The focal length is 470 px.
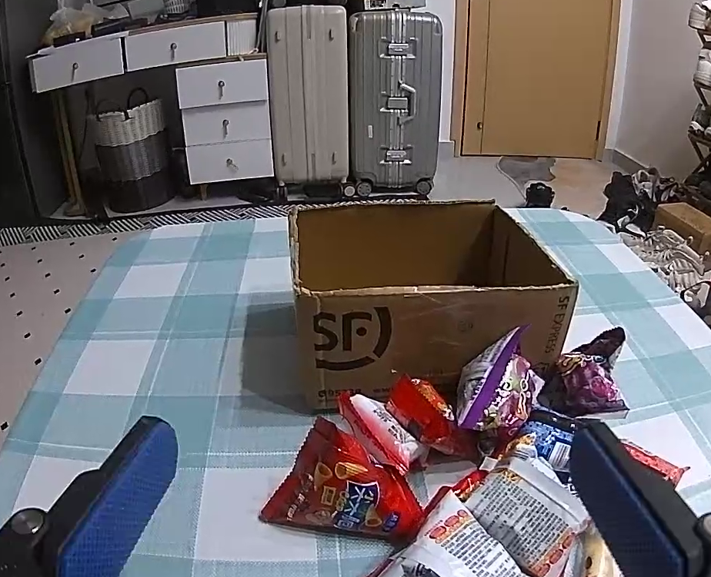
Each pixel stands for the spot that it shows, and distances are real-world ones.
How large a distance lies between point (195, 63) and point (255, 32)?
24.9 centimetres

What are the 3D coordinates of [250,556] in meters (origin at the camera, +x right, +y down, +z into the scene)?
(-0.065, 0.162, 0.249)

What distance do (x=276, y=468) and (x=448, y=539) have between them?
0.466ft

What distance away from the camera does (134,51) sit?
1.448 m

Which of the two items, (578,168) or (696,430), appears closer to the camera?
(696,430)

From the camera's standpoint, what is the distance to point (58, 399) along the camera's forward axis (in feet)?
1.156

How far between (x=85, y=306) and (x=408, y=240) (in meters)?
0.364

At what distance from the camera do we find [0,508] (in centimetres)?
24.9

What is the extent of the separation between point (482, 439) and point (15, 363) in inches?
48.38

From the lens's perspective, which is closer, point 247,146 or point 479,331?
point 479,331

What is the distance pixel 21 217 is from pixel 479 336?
2.095 m

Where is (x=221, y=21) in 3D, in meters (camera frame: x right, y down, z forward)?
(-0.492, -0.970, 1.478)

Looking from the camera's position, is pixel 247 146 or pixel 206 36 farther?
pixel 247 146

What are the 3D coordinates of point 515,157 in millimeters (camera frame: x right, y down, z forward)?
(836, -690, 2329)

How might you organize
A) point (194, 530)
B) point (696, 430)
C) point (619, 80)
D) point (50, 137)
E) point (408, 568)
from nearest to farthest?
point (408, 568) < point (194, 530) < point (696, 430) < point (50, 137) < point (619, 80)

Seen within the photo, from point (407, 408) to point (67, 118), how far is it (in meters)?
2.008

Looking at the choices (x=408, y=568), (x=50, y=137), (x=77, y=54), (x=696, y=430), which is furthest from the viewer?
(x=50, y=137)

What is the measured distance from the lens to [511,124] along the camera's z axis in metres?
2.267

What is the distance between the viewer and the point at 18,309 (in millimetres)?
1227

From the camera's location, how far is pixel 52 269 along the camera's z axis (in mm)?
1428

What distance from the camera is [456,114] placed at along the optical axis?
2221mm

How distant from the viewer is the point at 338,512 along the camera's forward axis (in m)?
0.252

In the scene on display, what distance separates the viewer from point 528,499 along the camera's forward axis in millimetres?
233
